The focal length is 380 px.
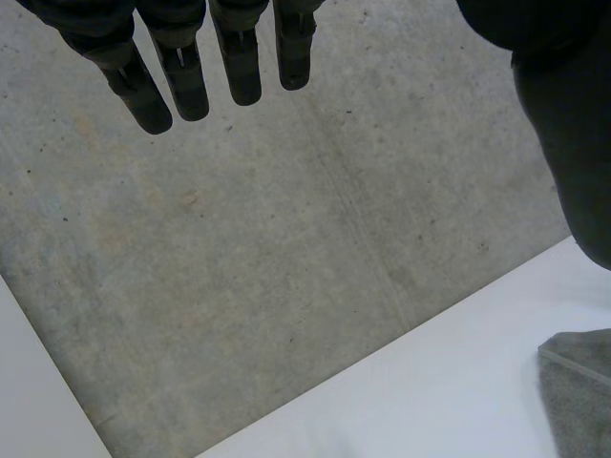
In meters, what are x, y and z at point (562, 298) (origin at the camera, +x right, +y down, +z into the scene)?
(0.406, 0.105, 0.588)

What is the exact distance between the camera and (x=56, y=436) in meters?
0.539

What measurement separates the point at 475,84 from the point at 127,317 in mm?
781

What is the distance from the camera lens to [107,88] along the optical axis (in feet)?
2.027

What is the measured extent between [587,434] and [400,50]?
25.50 inches

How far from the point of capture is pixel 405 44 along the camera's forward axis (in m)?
0.705

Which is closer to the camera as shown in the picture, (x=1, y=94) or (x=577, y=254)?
(x=1, y=94)

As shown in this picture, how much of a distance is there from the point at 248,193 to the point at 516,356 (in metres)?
0.483

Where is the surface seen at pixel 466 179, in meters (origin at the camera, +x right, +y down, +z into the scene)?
(0.316, -0.103, 0.738)

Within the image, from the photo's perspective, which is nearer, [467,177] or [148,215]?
[148,215]

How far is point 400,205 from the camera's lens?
71.6 cm

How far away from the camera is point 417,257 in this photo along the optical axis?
2.382 feet

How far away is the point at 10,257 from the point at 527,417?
768 mm

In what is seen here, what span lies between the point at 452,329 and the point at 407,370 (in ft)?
0.398

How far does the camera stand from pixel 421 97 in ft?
2.345

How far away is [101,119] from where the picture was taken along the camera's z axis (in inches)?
24.35

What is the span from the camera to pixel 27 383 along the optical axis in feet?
1.764

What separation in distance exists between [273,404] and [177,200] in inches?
16.01

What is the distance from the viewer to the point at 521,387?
0.450m

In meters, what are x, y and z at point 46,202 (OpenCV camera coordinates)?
(-0.427, -0.048, 0.609)
